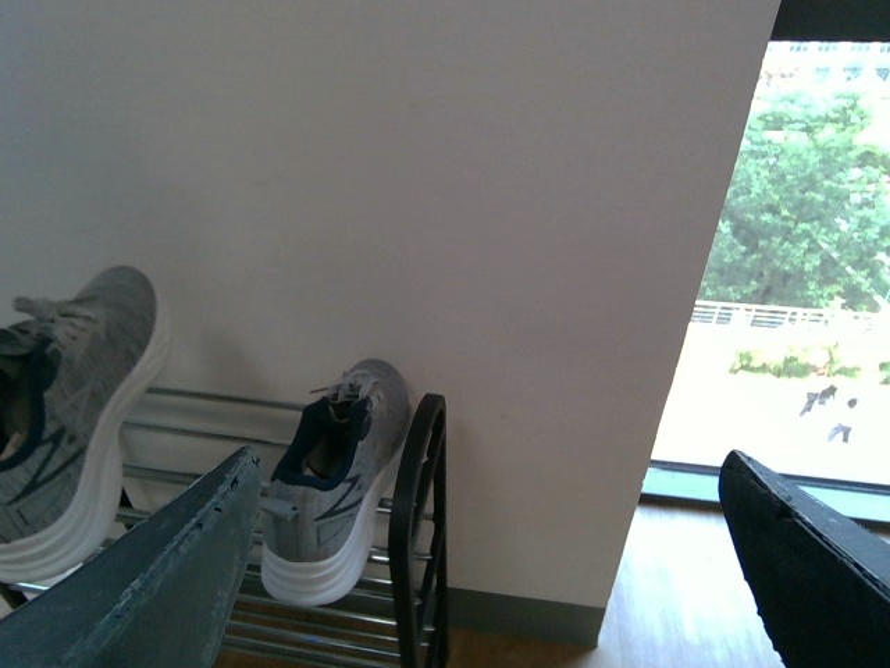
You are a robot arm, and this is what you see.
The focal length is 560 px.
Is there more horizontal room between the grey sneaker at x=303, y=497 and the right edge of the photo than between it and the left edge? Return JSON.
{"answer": "yes"}

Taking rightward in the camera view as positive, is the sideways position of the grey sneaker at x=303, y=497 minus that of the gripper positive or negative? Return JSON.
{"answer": "negative"}

